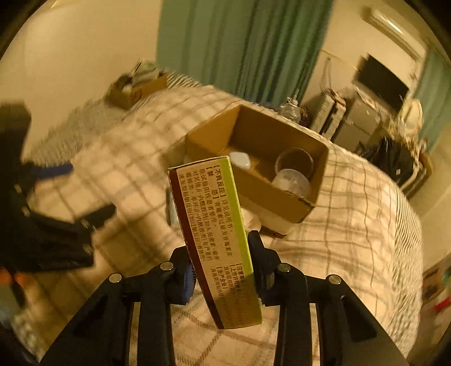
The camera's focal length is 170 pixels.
Q: Horizontally in the photo, is the path from the printed medicine box at [217, 239] to the brown basket at [294, 162] to the right or to the left?
A: right
Q: Looking at the printed medicine box at [217, 239], would the brown basket at [294, 162] have to come closer to the camera or go farther from it to end up there?
A: closer
Q: From the brown basket at [294, 162], which vertical direction in the image leads to the printed medicine box at [217, 239]? Say up or down.
A: down
Q: Would the printed medicine box at [217, 239] be too wide to fit between fingers spread 7 cm apart?
A: No
